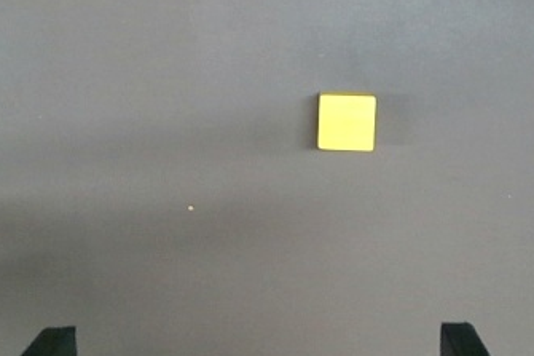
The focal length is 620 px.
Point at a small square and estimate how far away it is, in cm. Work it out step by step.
Location: (345, 115)
Edge pixels: (345, 149), (348, 93)
Span in pixels = √((348 − 345)² + (149 − 93)²) = 56 px
Real span ≈ 4.9 cm
Depth = focal length × real span / span in pixels = 620 × 4.9 / 56 = 54.2 cm
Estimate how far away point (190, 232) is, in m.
0.611
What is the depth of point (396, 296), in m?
0.610
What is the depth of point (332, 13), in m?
0.585
